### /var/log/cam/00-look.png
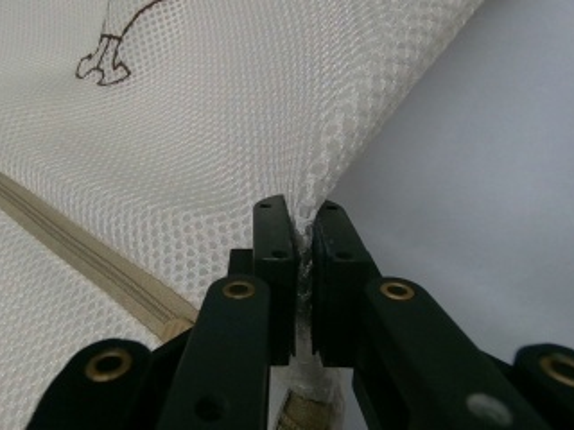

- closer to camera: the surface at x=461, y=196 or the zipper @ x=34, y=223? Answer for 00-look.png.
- The surface at x=461, y=196.
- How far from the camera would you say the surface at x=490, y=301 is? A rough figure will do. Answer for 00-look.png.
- Roughly 5 inches.
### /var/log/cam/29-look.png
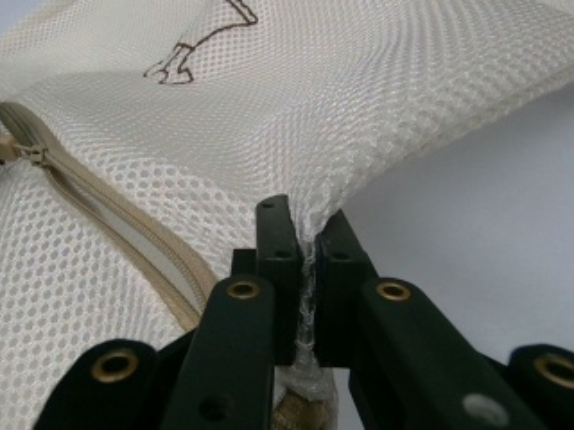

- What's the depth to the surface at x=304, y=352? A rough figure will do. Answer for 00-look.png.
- Roughly 4 inches.
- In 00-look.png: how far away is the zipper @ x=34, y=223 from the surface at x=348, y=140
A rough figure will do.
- Roughly 6 inches.
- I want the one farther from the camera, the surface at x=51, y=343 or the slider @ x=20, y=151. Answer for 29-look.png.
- The slider @ x=20, y=151.
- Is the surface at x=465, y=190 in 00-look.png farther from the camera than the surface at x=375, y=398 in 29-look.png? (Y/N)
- Y.
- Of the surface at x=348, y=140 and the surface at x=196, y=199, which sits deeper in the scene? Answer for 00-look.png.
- The surface at x=196, y=199.
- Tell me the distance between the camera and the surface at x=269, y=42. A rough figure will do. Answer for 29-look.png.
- Roughly 9 inches.
